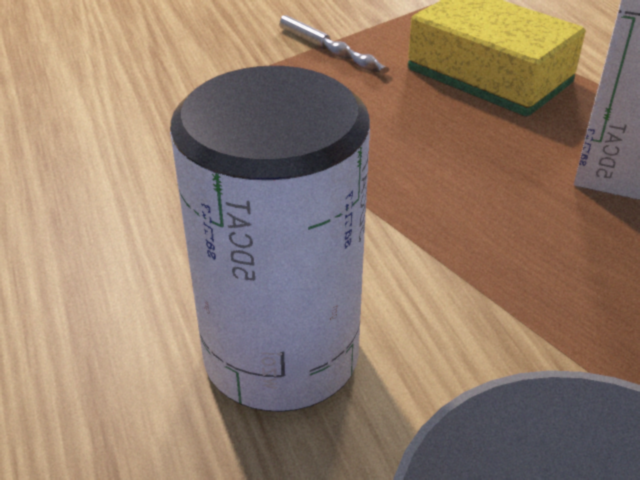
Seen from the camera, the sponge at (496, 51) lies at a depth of 0.475m.
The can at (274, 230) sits 0.253m from the camera.
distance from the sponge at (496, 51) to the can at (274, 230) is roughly 0.275m
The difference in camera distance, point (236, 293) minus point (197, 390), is -0.052m.
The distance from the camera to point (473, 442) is 0.282m.
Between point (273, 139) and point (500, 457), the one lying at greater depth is point (500, 457).
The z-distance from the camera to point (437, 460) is 0.272m.
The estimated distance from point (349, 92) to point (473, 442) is 0.130m.
